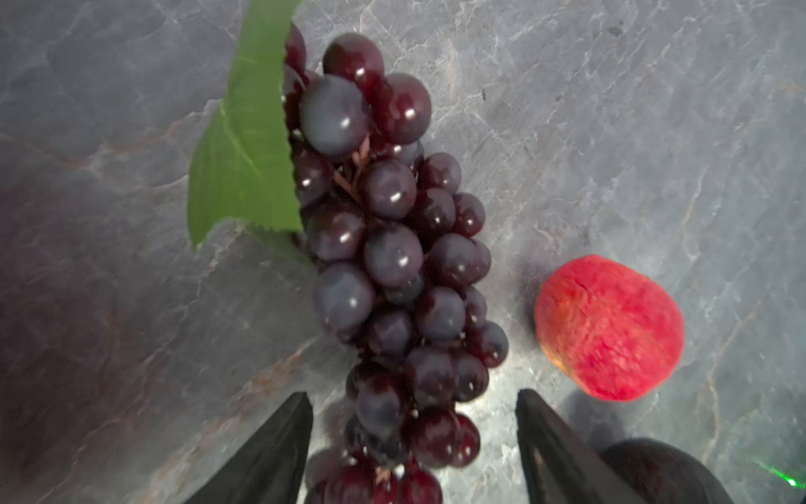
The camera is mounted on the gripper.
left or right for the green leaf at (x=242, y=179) left
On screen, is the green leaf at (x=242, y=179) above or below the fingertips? above
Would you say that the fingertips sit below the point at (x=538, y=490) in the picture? no
